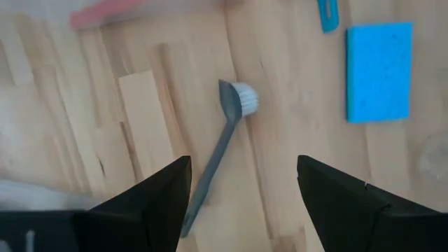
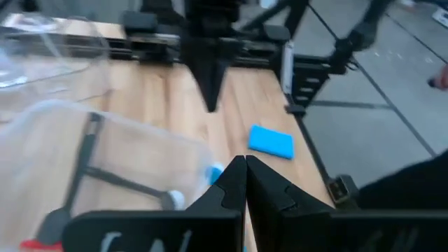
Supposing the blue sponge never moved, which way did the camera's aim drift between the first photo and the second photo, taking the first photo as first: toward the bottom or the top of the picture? the top
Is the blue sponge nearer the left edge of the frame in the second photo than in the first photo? yes
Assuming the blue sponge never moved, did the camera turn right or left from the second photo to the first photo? left
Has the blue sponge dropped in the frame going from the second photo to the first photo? no
